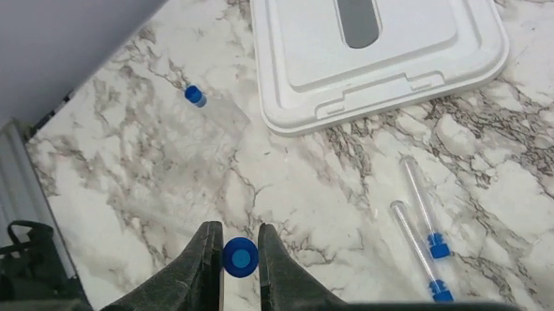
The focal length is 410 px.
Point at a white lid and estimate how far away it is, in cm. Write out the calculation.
Position in the image: (401, 5)
Edge pixels: (256, 45), (499, 20)
Span in the image = sqrt((499 - 256)^2 + (45 - 20)^2) = 244 px
Real span ≈ 21.7 cm
Distance from the camera = focal length * real span / span in the image = 410 * 21.7 / 244 = 36.5 cm
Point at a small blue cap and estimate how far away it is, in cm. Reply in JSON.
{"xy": [194, 96], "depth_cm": 33.6}
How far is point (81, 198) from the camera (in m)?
0.476
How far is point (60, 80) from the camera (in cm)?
57.3
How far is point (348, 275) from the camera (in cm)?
32.5
